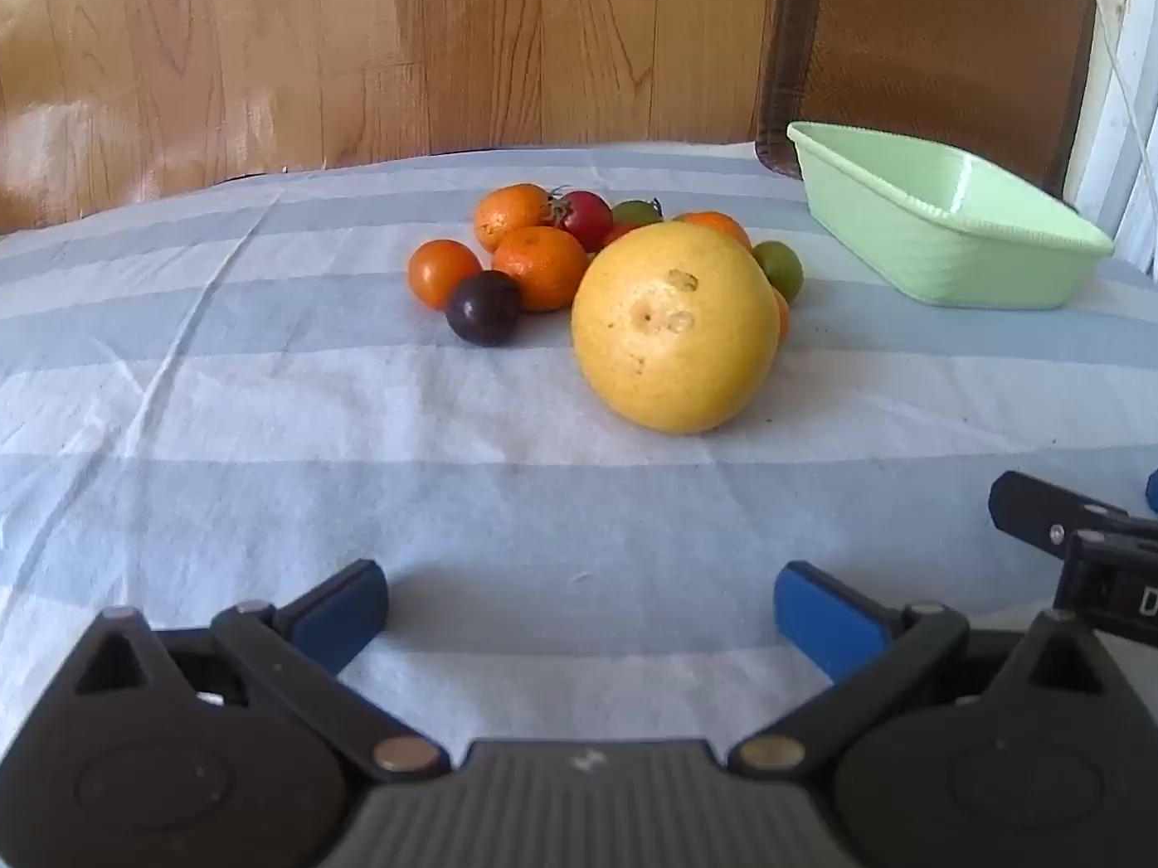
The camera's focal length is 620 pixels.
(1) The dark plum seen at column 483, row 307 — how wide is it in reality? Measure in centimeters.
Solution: about 2.7cm
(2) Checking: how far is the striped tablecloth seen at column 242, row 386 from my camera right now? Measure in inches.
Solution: about 8.2in
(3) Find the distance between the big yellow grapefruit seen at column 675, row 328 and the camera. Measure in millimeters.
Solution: about 171mm
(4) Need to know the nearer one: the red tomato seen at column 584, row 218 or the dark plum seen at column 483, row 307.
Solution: the dark plum
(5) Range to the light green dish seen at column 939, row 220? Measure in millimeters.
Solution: about 230mm
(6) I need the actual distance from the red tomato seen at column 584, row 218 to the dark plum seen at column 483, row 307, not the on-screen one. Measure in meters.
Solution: about 0.070m
